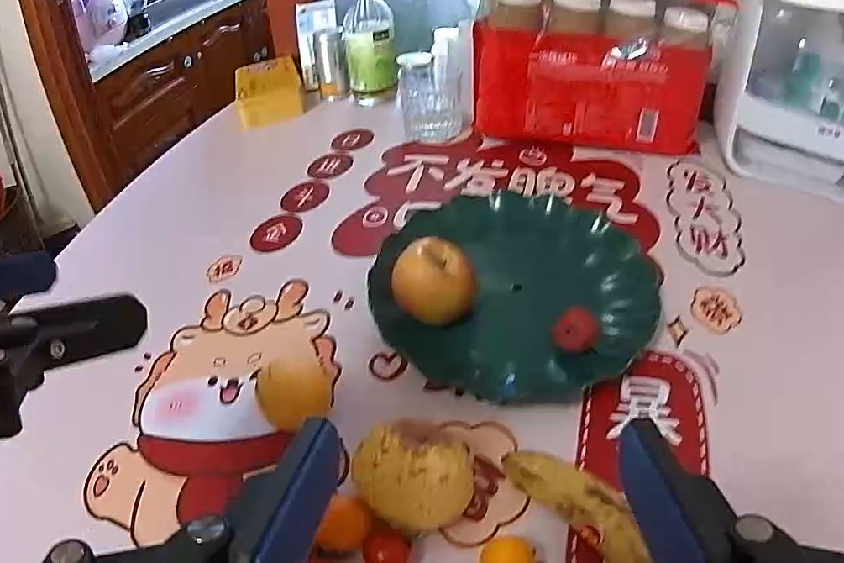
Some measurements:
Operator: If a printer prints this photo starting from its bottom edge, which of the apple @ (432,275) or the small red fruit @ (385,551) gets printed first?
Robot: the small red fruit
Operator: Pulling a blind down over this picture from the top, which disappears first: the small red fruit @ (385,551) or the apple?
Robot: the apple
